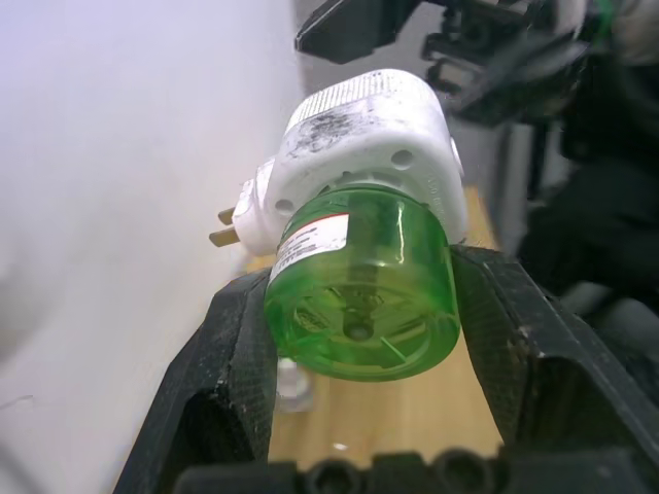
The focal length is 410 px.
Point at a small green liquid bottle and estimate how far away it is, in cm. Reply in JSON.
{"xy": [362, 308], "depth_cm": 8.1}
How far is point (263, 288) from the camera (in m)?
0.089
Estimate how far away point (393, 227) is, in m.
0.084
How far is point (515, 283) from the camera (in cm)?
7.3
